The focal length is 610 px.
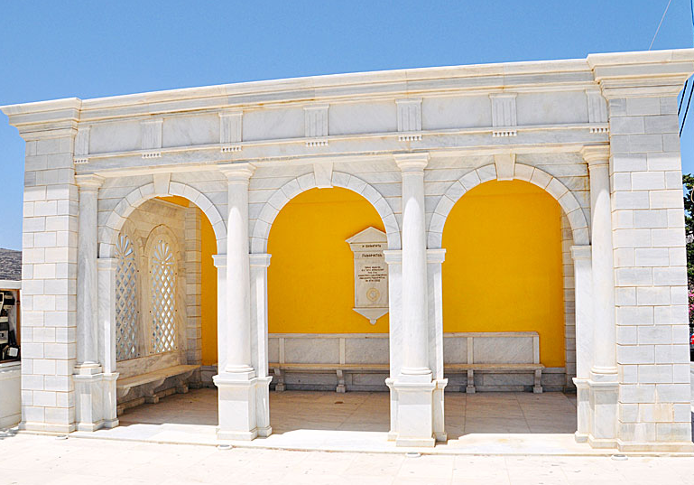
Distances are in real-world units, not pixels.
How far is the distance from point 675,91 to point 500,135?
78.8 inches

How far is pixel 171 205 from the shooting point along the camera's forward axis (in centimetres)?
1150

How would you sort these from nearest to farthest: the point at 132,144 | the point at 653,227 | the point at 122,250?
the point at 653,227 → the point at 132,144 → the point at 122,250

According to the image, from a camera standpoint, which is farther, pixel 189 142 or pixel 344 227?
pixel 344 227

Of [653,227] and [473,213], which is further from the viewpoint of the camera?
[473,213]

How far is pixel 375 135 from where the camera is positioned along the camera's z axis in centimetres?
753

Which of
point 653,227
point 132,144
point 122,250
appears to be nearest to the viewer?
point 653,227

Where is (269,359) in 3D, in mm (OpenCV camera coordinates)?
(-1507, 2278, 11824)

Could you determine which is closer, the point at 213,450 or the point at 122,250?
the point at 213,450

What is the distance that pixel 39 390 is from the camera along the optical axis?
8402 millimetres

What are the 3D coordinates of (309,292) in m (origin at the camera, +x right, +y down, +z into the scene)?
(-0.72, 0.96, 11.78)

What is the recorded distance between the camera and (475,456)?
695cm

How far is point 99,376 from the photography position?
8368 mm

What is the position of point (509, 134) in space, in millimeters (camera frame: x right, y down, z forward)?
(1955, -1303, 7329)

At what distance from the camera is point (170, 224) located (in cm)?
1150

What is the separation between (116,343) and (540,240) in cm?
756

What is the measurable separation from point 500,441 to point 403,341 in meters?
1.73

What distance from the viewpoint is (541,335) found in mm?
11051

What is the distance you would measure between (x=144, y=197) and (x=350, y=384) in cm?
513

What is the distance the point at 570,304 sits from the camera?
35.0 feet

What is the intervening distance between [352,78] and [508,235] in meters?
5.11

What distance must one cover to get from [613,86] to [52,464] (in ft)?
25.4

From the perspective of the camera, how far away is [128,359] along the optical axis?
1009 cm
